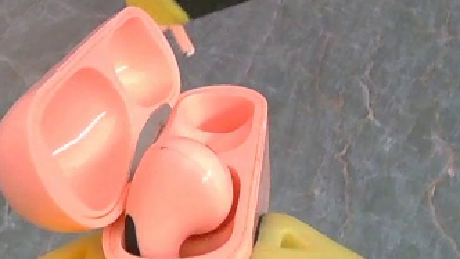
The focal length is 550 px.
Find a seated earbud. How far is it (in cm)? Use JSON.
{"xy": [182, 184], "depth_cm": 7.3}
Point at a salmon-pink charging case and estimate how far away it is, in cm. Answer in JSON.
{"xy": [64, 146], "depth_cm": 7.9}
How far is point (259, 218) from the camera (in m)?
0.09
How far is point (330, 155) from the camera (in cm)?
38.6
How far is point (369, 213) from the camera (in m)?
0.36
